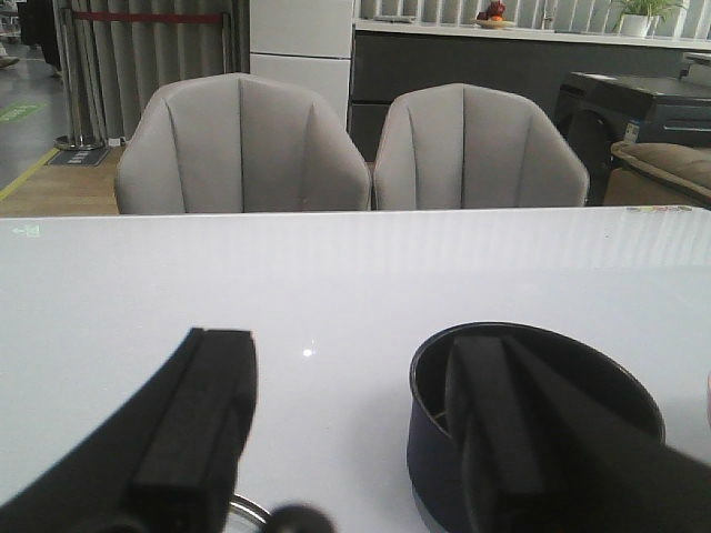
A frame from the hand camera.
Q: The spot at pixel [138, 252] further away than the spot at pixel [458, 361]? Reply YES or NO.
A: YES
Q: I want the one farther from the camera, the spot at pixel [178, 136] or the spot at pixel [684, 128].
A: the spot at pixel [684, 128]
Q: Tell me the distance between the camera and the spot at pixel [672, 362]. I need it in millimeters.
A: 584 mm
